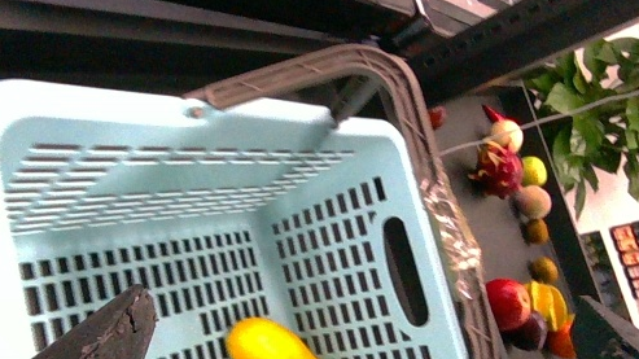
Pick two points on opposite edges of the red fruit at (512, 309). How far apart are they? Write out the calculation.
Real size ≈ 9.3 cm
Opposite edges: (502, 279), (518, 327)
Size in pixels = √((518 - 502)² + (327 - 279)²) = 51 px
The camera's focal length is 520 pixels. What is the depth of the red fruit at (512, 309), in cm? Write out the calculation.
Distance from the camera = focal length × real size / size in pixels = 520 × 9.3 / 51 = 94.8 cm
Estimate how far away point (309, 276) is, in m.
0.564
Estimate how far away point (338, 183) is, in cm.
53.0
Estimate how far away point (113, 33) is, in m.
0.448
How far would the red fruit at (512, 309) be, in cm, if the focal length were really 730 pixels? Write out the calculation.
Distance from the camera = focal length × real size / size in pixels = 730 × 9.3 / 51 = 133.1 cm
